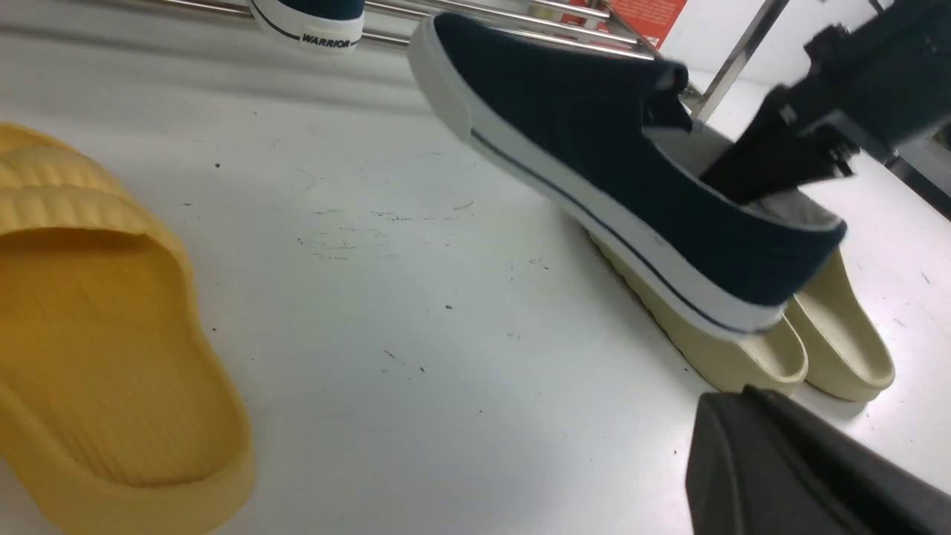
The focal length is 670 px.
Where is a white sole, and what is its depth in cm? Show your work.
Pixel: (318, 36)
Opposite edges: (256, 20), (360, 37)
Size in pixels = √((360 - 256)² + (37 - 20)²) = 105 px
True size ≈ 6.7 cm
Depth = focal length × true size / size in pixels = 670 × 6.7 / 105 = 42.8 cm
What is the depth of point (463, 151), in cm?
56.4
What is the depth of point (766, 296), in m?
0.32
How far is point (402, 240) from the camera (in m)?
0.45
